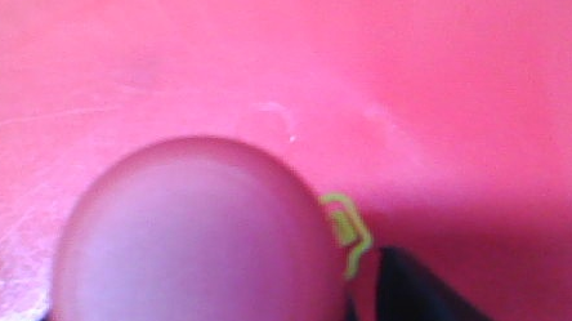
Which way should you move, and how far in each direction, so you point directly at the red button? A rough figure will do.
0 inches to the left and 1 inch up
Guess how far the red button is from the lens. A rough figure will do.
3 inches
